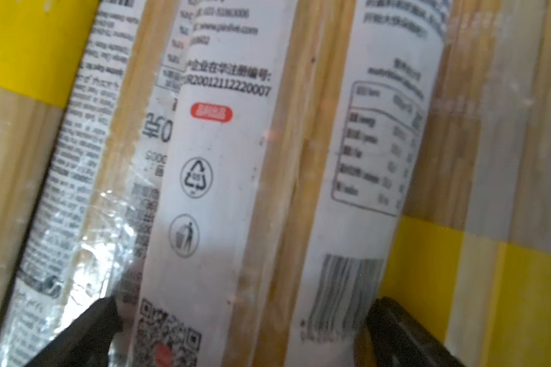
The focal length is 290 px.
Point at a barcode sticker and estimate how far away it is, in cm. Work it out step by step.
Pixel: (349, 276)
Endpoints: (328, 341), (355, 258)
Size in the image = sqrt((355 - 328)^2 + (341 - 258)^2) = 87 px
Actual size ≈ 2.1 cm
Distance = focal length * actual size / size in the image = 290 * 2.1 / 87 = 7.0 cm
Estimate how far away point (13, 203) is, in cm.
9.6
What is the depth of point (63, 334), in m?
0.07
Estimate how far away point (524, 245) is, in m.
0.09
